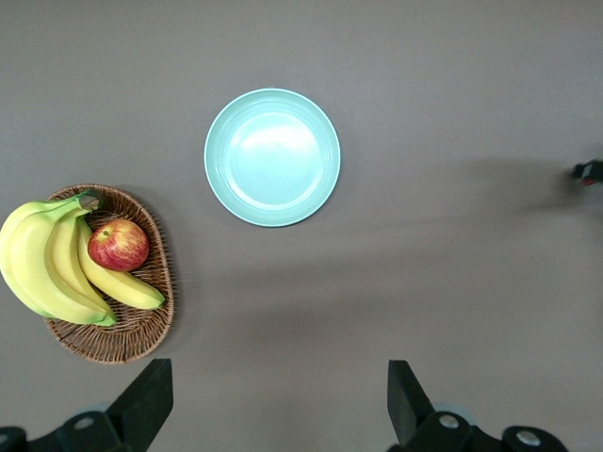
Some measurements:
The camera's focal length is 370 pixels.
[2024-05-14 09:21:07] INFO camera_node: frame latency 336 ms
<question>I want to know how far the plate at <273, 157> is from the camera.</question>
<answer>around 0.545 m</answer>
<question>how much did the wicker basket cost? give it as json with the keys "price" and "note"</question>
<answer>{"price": null, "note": "can't tell the price from the photo"}</answer>
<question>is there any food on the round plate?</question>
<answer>no, it's empty</answer>
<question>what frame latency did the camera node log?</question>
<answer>336 ms</answer>
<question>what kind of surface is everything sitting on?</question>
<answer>a plain grey surface</answer>
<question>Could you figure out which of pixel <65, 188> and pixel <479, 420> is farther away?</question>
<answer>pixel <479, 420></answer>
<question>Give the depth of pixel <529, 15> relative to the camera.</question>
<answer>around 0.524 m</answer>
